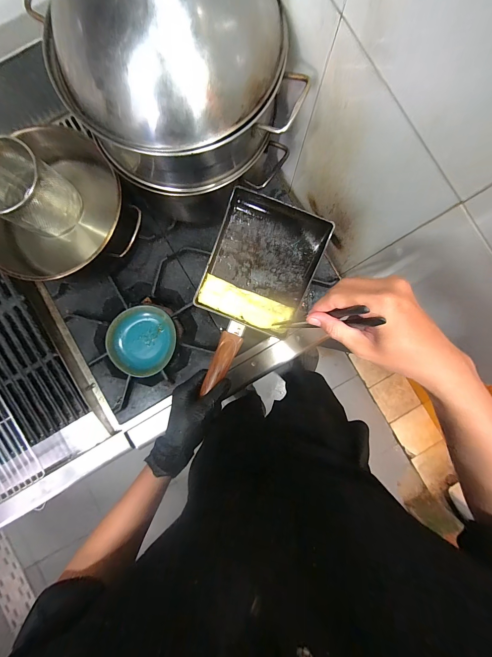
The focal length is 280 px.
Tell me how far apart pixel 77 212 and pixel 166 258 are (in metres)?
0.212

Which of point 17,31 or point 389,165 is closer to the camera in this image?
point 389,165

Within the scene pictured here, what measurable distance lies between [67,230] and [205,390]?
19.26 inches

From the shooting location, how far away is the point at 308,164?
539mm

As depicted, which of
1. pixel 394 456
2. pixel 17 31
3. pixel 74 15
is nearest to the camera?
pixel 74 15

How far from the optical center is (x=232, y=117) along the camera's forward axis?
0.403 meters

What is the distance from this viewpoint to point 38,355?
0.657 metres

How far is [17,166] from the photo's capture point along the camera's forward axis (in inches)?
23.09

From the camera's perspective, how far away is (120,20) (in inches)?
12.24

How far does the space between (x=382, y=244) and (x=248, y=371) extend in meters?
0.386

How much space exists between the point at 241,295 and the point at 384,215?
0.253 m

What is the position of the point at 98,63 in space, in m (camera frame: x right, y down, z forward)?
(-0.184, -0.331, 0.329)

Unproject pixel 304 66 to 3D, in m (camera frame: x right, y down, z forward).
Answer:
(0.086, -0.384, 0.385)

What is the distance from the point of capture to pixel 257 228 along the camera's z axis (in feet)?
1.384

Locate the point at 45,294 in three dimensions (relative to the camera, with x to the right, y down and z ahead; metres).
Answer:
(-0.496, -0.087, 0.688)

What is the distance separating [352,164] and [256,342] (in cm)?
39.7

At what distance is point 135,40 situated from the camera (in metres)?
0.325

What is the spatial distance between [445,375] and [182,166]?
49.0 centimetres

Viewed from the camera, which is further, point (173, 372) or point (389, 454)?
point (389, 454)

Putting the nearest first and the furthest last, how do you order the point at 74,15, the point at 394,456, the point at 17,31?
the point at 74,15 < the point at 17,31 < the point at 394,456

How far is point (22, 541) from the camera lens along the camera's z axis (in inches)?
69.27

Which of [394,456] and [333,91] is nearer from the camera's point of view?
[333,91]

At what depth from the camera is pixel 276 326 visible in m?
0.445
